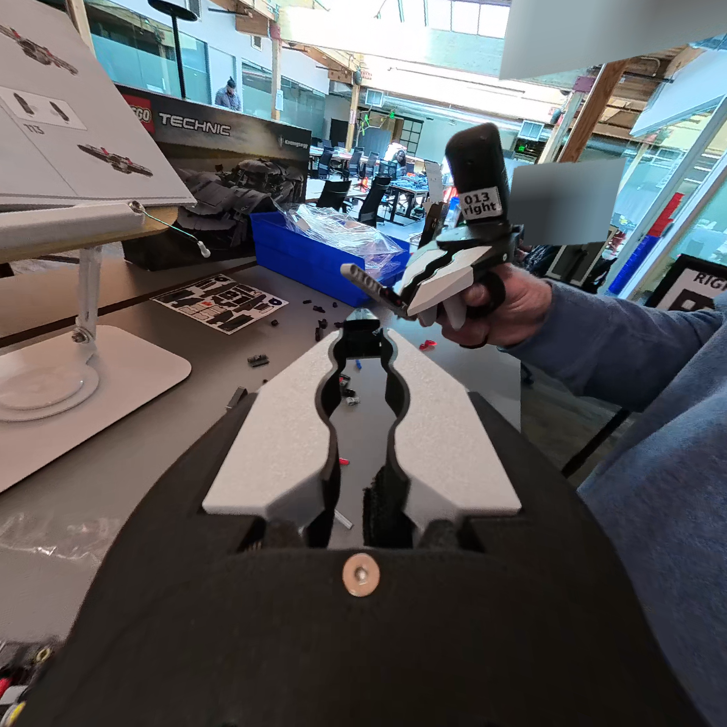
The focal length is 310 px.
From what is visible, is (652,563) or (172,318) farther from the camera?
(172,318)

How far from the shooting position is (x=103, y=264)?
0.538 metres

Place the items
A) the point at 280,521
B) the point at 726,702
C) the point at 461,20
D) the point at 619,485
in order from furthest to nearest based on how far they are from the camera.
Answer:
the point at 461,20, the point at 619,485, the point at 726,702, the point at 280,521

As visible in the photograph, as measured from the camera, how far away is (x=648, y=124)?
15.464 feet

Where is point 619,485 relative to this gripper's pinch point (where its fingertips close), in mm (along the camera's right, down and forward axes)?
(210, 115, 98)

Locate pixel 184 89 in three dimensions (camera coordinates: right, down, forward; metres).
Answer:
(-1.882, -2.880, 3.202)

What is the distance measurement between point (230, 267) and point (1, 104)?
0.417 m

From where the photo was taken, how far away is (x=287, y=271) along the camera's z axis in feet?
2.113

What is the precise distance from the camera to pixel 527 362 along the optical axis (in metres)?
0.362

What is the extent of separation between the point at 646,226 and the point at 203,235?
5396mm

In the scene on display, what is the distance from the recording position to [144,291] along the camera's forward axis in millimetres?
498

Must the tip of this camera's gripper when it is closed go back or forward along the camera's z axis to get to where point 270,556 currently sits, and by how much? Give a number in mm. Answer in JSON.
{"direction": "back", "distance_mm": 100}

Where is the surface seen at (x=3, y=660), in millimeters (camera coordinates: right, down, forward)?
(-189, 156, 160)

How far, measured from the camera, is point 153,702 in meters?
0.038

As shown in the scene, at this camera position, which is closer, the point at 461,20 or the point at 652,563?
the point at 652,563

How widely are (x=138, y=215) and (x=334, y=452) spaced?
12.63 inches

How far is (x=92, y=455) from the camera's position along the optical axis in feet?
0.876

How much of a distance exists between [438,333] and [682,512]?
16.94 inches

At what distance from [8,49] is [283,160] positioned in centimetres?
46.3

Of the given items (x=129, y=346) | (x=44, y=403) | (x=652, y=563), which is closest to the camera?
(x=652, y=563)

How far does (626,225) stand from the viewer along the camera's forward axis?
4426 millimetres

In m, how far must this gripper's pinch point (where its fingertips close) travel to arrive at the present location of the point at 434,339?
0.435

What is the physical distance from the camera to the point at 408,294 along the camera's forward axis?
242mm

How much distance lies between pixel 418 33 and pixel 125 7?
4335 millimetres

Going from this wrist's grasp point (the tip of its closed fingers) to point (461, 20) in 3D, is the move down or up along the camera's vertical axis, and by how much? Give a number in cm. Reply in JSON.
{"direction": "up", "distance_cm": 512.4}

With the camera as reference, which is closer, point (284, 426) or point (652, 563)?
point (284, 426)

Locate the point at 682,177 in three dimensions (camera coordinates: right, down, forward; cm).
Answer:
(375.1, -218.6, 358.2)
